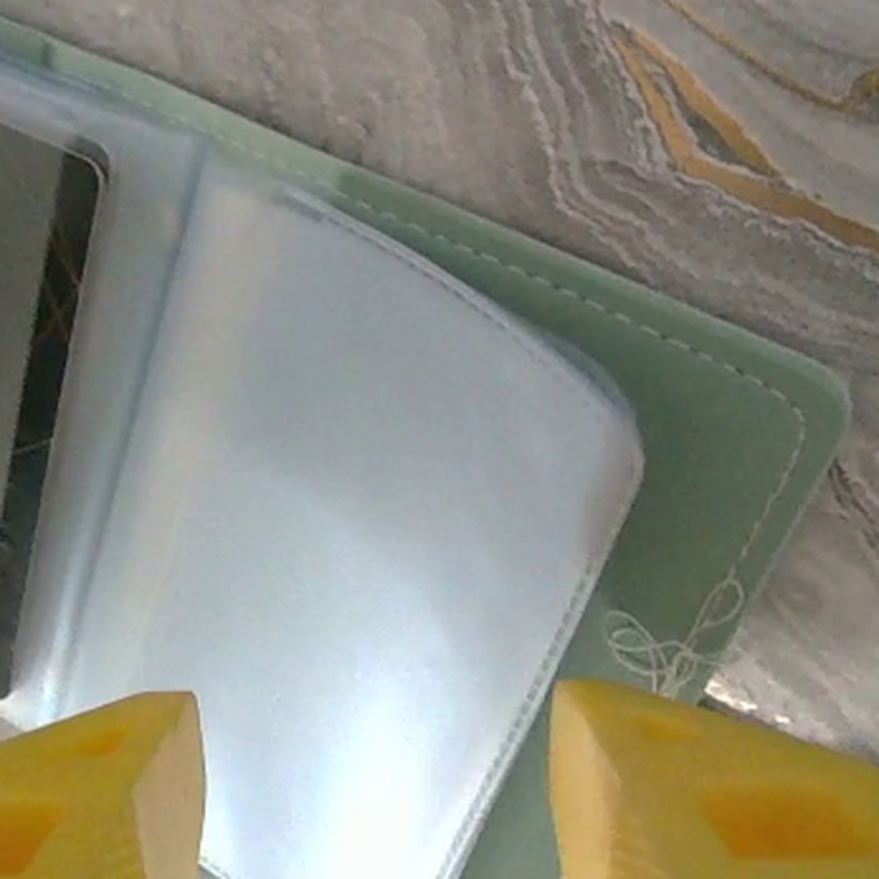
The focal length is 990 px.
Which way is the sage-green card holder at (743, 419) from the gripper, left or right? Answer: Easy: right.
